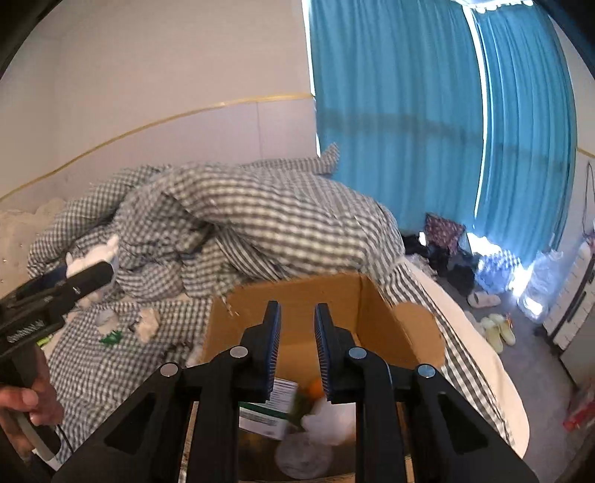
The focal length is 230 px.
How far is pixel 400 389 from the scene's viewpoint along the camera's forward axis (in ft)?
0.20

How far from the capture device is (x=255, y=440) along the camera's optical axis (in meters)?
0.25

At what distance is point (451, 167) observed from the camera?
4.951 feet

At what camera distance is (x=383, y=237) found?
44.3 centimetres

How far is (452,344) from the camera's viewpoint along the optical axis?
0.34 m

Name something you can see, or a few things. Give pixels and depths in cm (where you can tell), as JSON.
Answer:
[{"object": "white bottle", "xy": [309, 451]}, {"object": "green-and-white carton", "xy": [277, 403], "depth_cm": 23.0}, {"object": "rumpled grey checked duvet", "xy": [260, 230], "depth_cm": 37.3}, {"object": "green packet", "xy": [112, 336], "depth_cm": 40.8}, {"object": "box", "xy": [298, 297], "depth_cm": 37.3}, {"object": "figurine", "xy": [97, 260]}]

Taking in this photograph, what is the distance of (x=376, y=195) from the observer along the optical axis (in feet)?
5.14

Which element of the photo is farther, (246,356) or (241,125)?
(241,125)

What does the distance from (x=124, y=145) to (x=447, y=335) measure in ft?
5.92

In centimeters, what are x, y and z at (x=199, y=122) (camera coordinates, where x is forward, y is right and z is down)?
(111.7, -57.5, -74.7)

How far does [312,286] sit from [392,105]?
1.49m

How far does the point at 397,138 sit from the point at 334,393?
1.69m

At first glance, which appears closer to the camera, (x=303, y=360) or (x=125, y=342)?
(x=303, y=360)

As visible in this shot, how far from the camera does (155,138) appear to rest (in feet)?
3.63

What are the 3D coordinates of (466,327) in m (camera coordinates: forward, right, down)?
(0.366, 0.356, 0.164)

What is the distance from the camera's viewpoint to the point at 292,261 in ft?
1.21

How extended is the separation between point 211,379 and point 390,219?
0.50 m
